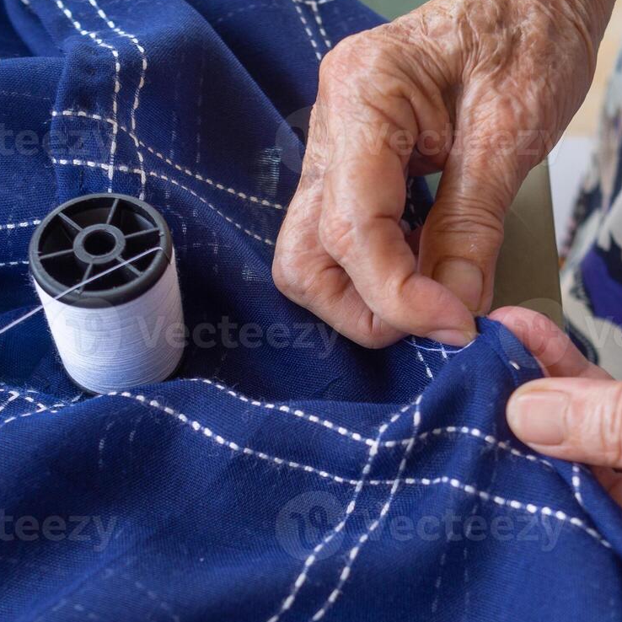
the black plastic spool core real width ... 3.2cm
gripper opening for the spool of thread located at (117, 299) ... 3.0cm
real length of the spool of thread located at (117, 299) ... 4.3cm
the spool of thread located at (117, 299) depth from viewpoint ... 23.1cm
